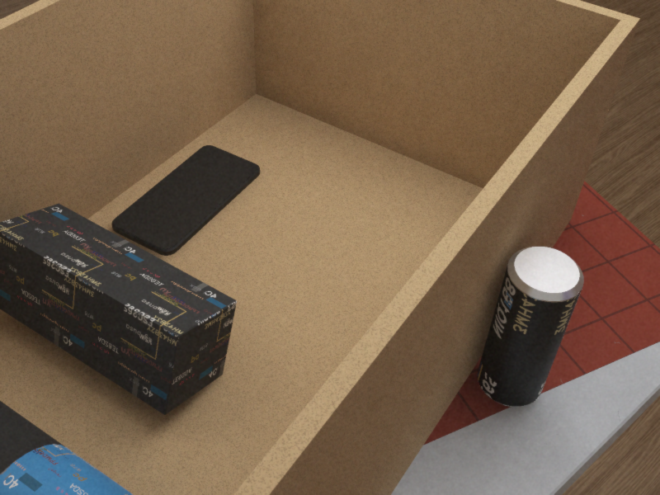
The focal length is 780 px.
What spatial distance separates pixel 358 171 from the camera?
2.689 ft

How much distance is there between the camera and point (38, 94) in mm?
636

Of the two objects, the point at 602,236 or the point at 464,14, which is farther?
the point at 602,236

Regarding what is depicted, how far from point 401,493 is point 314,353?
0.455 ft

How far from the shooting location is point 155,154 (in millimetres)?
801

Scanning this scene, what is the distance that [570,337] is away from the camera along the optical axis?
0.672 meters

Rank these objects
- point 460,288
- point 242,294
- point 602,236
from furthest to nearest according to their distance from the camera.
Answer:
point 602,236 > point 242,294 > point 460,288

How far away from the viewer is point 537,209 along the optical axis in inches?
23.14

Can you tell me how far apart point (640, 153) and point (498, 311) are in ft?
5.085

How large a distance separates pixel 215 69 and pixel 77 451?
0.431 m

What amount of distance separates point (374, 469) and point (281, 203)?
0.360m

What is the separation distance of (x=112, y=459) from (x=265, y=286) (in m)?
0.203

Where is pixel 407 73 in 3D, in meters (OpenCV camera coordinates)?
(0.077, -0.174, 0.775)

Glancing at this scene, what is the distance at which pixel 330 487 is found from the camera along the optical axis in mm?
403

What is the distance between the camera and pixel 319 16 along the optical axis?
0.795 metres

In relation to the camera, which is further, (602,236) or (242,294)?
(602,236)

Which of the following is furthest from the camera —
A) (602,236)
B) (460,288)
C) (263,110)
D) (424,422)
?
(263,110)

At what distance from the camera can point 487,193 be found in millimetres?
464

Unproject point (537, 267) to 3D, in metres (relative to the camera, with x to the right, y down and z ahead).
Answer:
(0.145, 0.014, 0.542)

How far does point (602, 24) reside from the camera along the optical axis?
0.635 meters

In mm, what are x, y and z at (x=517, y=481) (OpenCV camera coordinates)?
(139, 173, 573)

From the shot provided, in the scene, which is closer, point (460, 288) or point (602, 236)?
point (460, 288)

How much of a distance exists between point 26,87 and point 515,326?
16.70 inches
